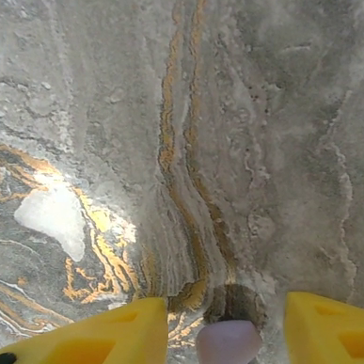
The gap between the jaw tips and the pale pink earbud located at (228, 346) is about 8 mm.
